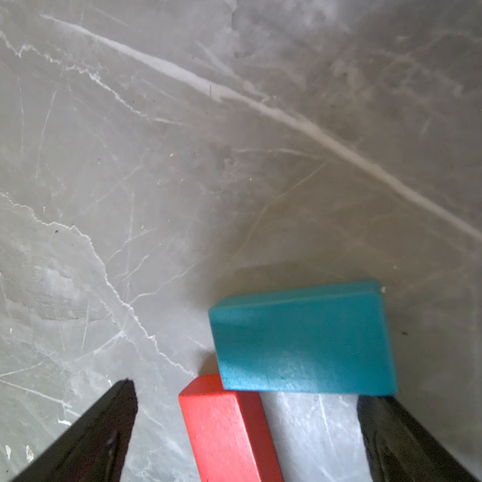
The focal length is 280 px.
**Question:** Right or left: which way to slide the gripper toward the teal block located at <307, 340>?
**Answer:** right

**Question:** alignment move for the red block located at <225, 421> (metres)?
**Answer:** 0.006 metres to the left and 0.019 metres down

